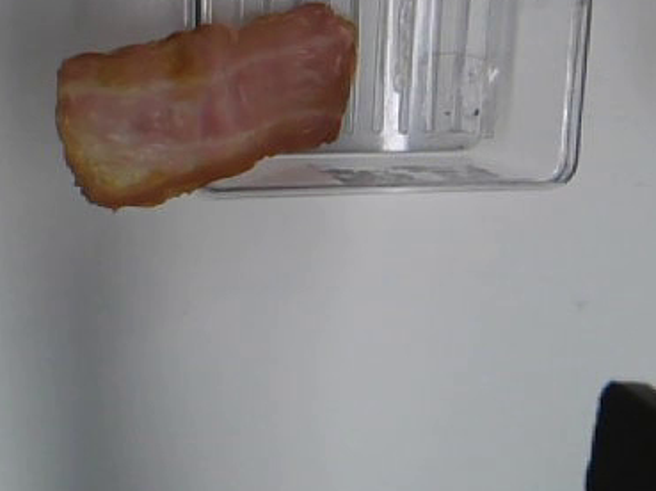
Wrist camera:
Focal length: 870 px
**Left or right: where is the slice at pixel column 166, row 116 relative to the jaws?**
Left.

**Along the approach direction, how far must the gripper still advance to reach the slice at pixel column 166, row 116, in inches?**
5.2 inches.

